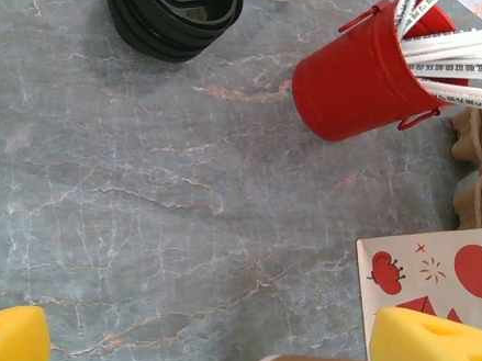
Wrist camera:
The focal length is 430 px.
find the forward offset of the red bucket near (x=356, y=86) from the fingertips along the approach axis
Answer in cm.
28.2 cm.

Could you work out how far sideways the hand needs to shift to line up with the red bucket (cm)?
12.1 cm to the right.

